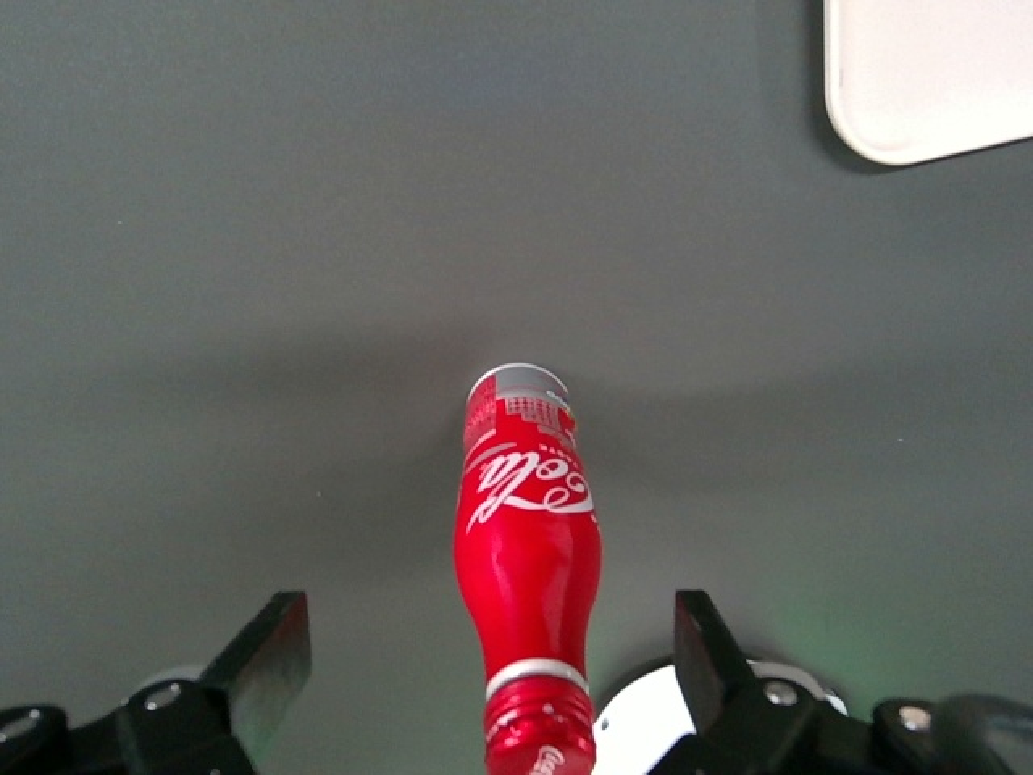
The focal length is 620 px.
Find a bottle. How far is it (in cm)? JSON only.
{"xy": [528, 533], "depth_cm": 18.6}
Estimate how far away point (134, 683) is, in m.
0.376
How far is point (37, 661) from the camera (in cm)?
36.3
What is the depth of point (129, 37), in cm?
23.1
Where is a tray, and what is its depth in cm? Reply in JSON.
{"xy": [930, 71], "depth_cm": 24.8}
